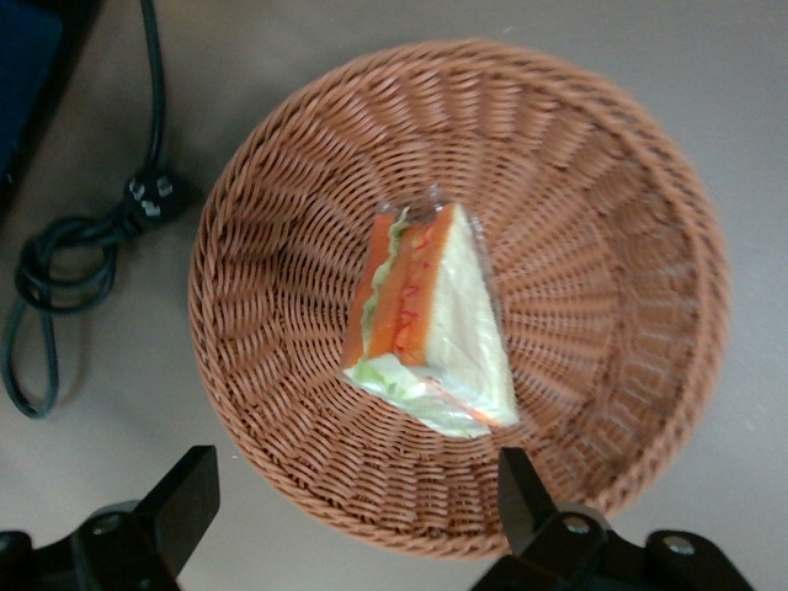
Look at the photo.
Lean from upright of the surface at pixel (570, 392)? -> 83°.
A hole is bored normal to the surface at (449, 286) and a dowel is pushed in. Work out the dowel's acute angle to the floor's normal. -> 71°.
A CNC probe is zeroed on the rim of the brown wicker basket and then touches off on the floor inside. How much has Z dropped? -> 0.05 m.
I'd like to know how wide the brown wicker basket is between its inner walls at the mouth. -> 0.27 m.
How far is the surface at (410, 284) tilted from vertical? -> 23°.
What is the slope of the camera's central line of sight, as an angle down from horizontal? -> 76°.
